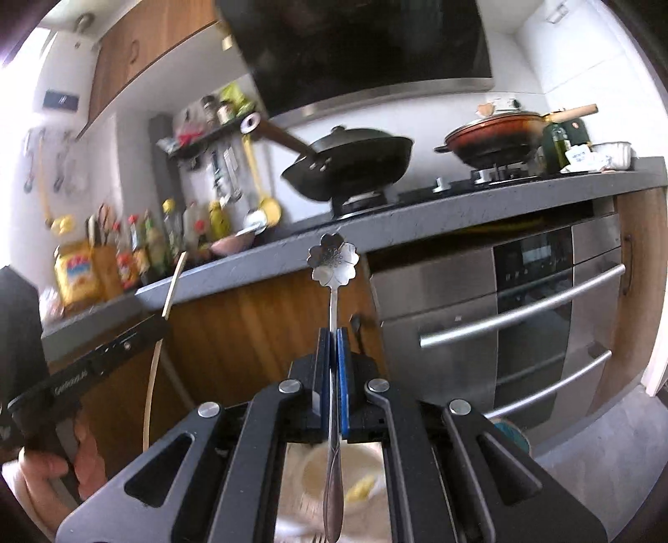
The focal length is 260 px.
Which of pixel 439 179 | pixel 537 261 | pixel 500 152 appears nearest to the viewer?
pixel 537 261

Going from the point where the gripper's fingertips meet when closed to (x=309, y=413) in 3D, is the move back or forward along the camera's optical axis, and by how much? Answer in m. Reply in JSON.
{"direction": "back", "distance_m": 0.061}

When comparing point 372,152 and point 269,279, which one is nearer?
point 269,279

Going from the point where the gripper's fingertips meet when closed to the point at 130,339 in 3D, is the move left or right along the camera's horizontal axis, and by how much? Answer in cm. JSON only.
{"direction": "left", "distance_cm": 14.0}

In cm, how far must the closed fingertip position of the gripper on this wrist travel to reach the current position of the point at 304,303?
27.1

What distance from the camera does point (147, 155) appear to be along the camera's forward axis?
32.55 inches

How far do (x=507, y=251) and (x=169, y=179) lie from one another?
1.149 meters

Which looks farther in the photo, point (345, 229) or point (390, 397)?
point (345, 229)

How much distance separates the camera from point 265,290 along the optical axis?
1.312 feet

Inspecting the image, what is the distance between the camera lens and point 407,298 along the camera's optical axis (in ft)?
1.225

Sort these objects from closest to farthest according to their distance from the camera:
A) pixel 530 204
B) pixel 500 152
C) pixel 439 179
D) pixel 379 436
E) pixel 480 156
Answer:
pixel 379 436
pixel 530 204
pixel 439 179
pixel 500 152
pixel 480 156

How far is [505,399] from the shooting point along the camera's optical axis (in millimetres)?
397

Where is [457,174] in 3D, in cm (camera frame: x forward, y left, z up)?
(81.9, -47.1, 36.9)

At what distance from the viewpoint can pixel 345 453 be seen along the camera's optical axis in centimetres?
18.4

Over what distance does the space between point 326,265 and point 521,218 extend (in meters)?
0.478

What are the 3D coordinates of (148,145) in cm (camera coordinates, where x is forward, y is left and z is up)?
(83.1, 81.9, 57.4)

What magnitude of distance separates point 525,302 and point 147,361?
746mm

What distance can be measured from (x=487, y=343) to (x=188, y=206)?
3.732 feet

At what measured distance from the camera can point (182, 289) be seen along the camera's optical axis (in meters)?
0.392

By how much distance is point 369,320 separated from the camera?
38.9 centimetres

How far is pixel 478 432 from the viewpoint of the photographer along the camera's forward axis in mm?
52

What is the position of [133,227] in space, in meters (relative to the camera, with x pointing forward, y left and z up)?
(0.636, 0.631, 0.147)

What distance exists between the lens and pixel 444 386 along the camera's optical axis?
1.327 feet

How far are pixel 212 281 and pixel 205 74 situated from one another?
896mm

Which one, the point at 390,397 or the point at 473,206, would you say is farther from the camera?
the point at 473,206

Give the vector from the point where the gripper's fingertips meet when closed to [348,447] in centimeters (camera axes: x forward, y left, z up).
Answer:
(5.7, -1.4, -11.4)

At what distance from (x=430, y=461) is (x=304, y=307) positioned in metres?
0.360
